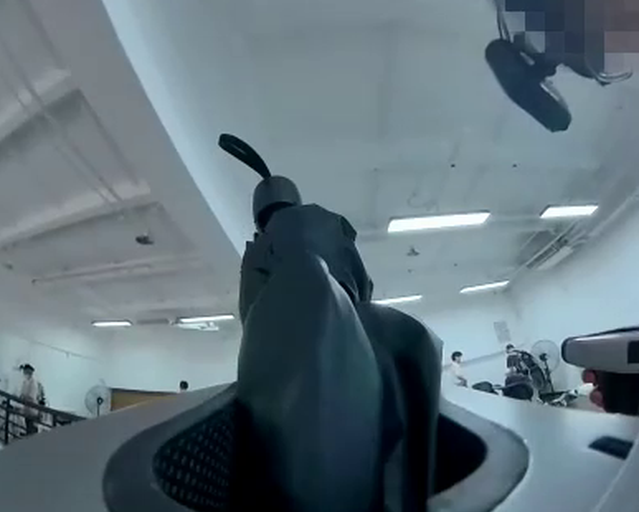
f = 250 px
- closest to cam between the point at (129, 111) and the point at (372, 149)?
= point at (129, 111)
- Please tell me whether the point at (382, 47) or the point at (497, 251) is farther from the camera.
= point at (497, 251)
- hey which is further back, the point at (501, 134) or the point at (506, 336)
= point at (506, 336)
